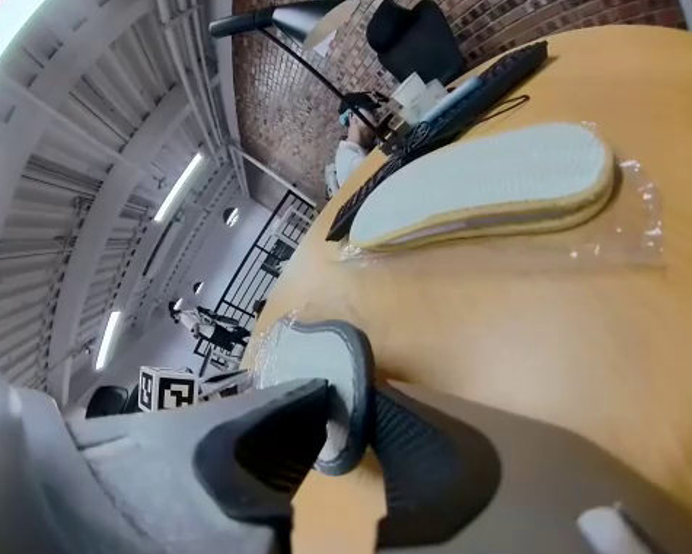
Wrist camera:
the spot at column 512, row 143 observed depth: 12.1 cm
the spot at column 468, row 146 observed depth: 15.9 cm
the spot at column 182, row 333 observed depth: 441.1 cm
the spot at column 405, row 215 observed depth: 20.0 cm
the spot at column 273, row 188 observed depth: 474.2 cm
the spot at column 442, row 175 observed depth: 17.5 cm
